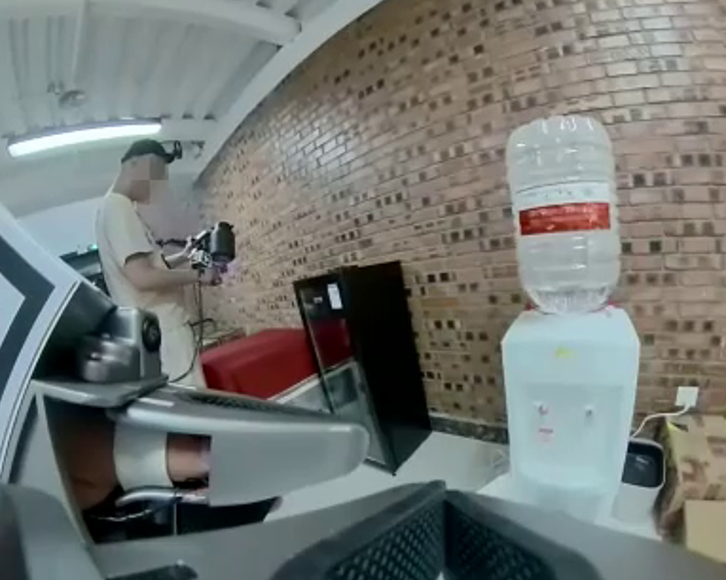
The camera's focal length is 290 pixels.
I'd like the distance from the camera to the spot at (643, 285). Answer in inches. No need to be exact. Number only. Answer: 27
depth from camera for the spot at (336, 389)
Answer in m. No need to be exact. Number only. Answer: 1.39
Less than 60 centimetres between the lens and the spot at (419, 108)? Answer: no
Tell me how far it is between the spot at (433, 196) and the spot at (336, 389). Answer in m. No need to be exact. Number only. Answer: 1.02
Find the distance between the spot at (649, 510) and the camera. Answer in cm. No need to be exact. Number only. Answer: 46
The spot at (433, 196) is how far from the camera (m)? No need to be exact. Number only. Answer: 1.23
